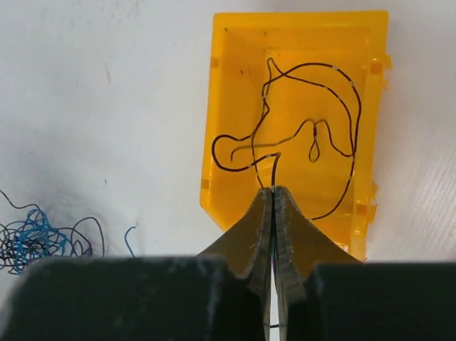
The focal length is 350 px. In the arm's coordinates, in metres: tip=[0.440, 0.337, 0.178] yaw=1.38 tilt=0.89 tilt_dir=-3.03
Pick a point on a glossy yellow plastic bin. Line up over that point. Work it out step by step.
Glossy yellow plastic bin: at (310, 140)
Where the gripper would land: (340, 165)
Gap right in the picture ≈ -0.026 m
Gap up in the picture ≈ 0.022 m
Picture right, in the arm's axes = (cos(yaw), sin(yaw)) = (cos(1.38), sin(1.38)) = (0.190, 0.982)
Picture up, in the arm's axes = (-sin(yaw), cos(yaw)) = (-0.982, 0.190)
Move = gap right * picture right + gap up * picture up = -0.026 * (0.190, 0.982) + 0.022 * (-0.982, 0.190) = (-0.027, -0.021) m
Goal = tip + move = (0.440, 0.337) + (-0.027, -0.021) = (0.413, 0.316) m
Distance to move = sqrt((-0.027)^2 + (-0.021)^2) = 0.034 m
Lined up before moving (within 0.02 m)? 0.034 >= 0.02, so no
